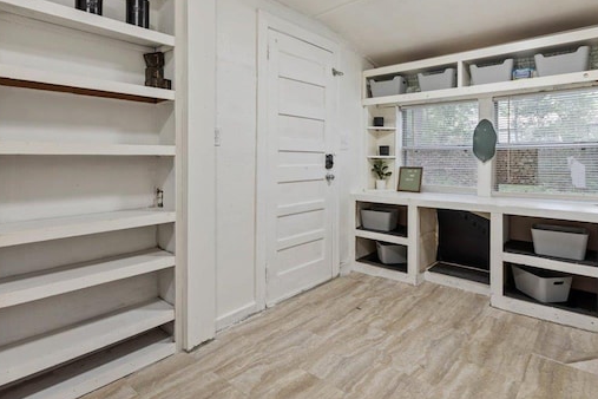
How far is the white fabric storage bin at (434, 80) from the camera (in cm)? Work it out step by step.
Opposite edges: (417, 81), (456, 77)
Actual size: about 37.6 cm
Size in the image = sqrt((456 - 417)^2 + (81 - 77)^2) = 39 px
Focal length: about 340 px
Distance from the camera = focal length * actual size / size in the image = 340 * 37.6 / 39 = 327.8 cm
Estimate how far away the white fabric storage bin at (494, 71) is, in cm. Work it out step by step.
Opposite edges: (470, 75), (513, 69)
Actual size: about 39.1 cm
Size in the image = sqrt((513 - 470)^2 + (75 - 69)^2) = 43 px
Distance from the camera = focal length * actual size / size in the image = 340 * 39.1 / 43 = 309.2 cm
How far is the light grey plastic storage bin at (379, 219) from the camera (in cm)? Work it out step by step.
Opposite edges: (360, 218), (397, 221)
Actual size: about 38.8 cm
Size in the image = sqrt((397 - 360)^2 + (221 - 218)^2) = 37 px
Distance from the camera = focal length * actual size / size in the image = 340 * 38.8 / 37 = 356.5 cm
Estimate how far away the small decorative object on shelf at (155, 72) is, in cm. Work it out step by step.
Opposite edges: (157, 51), (157, 88)
Actual size: about 23.1 cm
Size in the image = 88 - 51 = 37 px
Distance from the camera = focal length * actual size / size in the image = 340 * 23.1 / 37 = 212.3 cm
